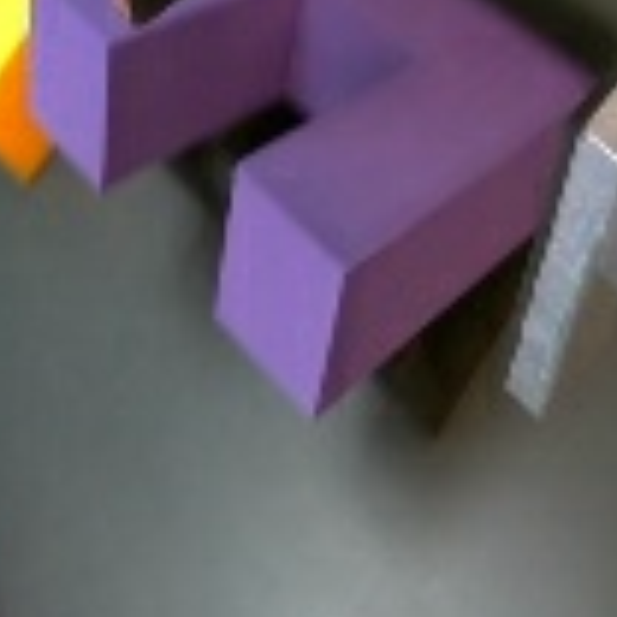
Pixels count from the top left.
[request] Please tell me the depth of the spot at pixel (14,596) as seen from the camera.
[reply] 278 mm
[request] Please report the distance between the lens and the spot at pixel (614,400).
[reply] 245 mm
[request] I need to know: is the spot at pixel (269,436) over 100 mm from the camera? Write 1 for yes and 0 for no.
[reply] 1
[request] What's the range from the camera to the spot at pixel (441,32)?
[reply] 237 mm
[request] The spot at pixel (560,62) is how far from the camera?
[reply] 240 mm
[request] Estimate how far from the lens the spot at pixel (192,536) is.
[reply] 267 mm
